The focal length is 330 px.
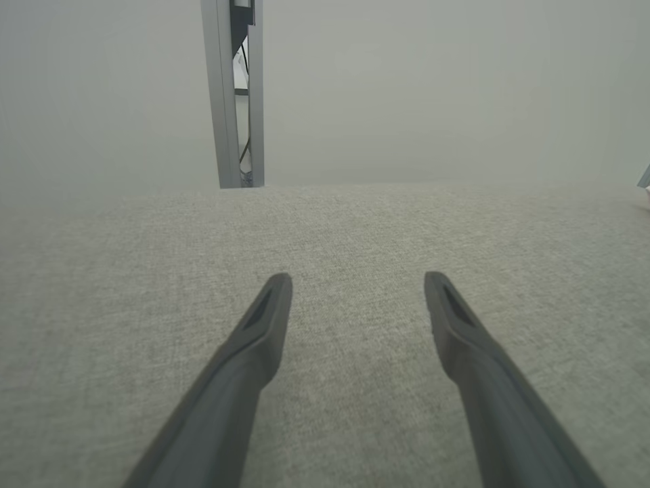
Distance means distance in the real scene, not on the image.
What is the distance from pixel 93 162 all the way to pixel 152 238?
37.4 centimetres

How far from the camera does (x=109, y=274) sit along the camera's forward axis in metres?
0.150

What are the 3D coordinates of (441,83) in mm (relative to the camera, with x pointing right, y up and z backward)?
(190, 263, -531)

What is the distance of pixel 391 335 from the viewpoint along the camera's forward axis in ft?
0.412

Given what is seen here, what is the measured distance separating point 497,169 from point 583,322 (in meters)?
0.602

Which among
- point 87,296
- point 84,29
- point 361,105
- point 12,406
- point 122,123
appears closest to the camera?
point 12,406

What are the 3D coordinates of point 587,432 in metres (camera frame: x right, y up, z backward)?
(0.085, -0.061, -0.094)

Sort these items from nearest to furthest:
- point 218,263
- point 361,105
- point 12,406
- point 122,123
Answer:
point 12,406
point 218,263
point 122,123
point 361,105

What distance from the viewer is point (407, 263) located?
169 mm

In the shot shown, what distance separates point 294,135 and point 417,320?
1.465 feet

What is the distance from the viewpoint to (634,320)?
139 mm

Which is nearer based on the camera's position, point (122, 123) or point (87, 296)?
point (87, 296)

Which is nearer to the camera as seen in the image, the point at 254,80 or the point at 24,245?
the point at 24,245

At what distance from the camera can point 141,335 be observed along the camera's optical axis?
0.121m

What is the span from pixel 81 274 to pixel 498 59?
63.5cm

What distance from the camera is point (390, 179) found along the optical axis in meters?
0.605

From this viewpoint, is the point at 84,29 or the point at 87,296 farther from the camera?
the point at 84,29

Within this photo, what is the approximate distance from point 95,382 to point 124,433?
2.2 centimetres

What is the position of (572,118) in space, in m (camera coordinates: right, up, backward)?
(0.509, 0.260, -0.631)

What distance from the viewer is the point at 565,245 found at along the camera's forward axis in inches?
7.97

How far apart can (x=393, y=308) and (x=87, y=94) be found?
1.542 ft

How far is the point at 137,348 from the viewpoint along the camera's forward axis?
0.116m

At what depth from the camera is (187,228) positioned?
19.1cm
